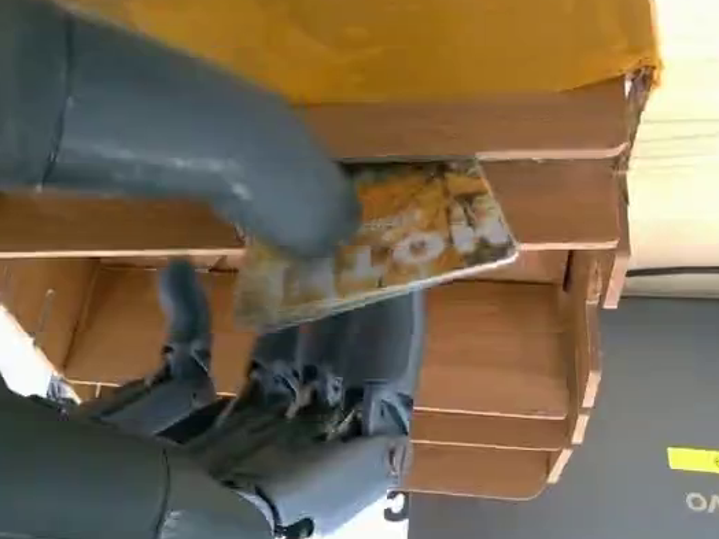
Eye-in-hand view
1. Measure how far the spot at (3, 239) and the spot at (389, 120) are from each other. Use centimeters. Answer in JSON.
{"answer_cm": 12.6}
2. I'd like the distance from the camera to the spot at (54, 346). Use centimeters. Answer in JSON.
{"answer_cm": 23.6}
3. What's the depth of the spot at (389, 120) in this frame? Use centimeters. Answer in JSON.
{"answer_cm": 16.0}
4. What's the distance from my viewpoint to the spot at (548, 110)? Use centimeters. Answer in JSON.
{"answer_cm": 15.6}
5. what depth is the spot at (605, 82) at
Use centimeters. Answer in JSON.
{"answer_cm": 15.8}
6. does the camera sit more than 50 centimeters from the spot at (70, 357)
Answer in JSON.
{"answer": false}
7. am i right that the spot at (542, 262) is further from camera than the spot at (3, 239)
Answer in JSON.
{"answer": true}
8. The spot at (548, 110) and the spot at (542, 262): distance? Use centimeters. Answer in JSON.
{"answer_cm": 8.5}
